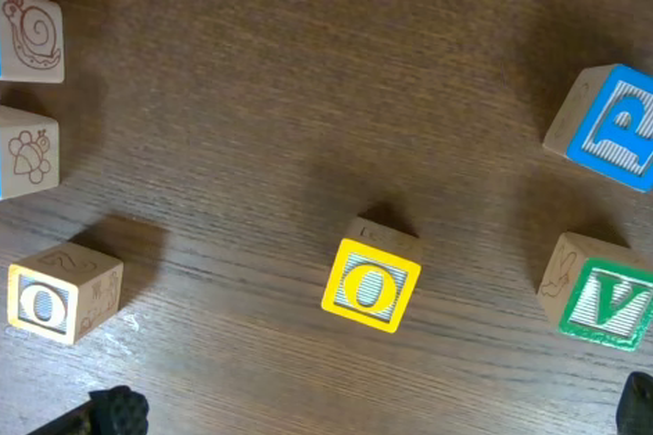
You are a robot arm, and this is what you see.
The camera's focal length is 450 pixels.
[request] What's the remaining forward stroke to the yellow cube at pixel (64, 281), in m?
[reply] Roughly 0.086m.
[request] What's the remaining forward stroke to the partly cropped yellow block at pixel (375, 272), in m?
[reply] Roughly 0.073m.
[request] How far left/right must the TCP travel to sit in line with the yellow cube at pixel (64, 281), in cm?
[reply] Left by 12.3cm.
